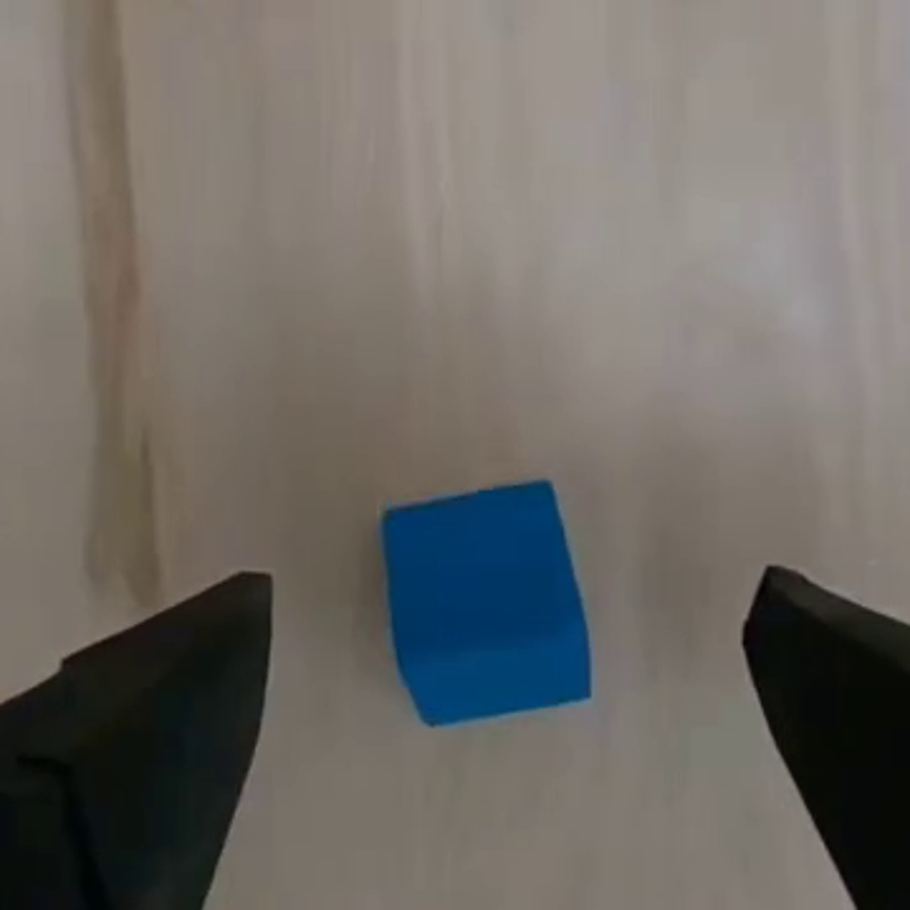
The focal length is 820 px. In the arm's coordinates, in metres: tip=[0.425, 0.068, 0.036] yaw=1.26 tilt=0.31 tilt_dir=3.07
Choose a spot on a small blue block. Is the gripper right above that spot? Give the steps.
Small blue block: pixel (489, 602)
Spot straight below the gripper: (515, 568)
Error right in the picture ≈ -0.004 m
Error up in the picture ≈ -0.004 m
Picture right, in the arm's axes = (cos(yaw), sin(yaw)) = (cos(1.26), sin(1.26)) = (0.306, 0.952)
Picture up, in the arm's axes = (-sin(yaw), cos(yaw)) = (-0.952, 0.306)
Move = error right · picture right + error up · picture up = -0.004 · (0.306, 0.952) + (-0.004) · (-0.952, 0.306) = (0.003, -0.005) m
Target = tip + move = (0.425, 0.068) + (0.003, -0.005) = (0.428, 0.063) m
Distance to move = √(0.003² + (-0.005)²) = 0.006 m
Lined up (within 0.02 m)? 0.006 < 0.02, so yes
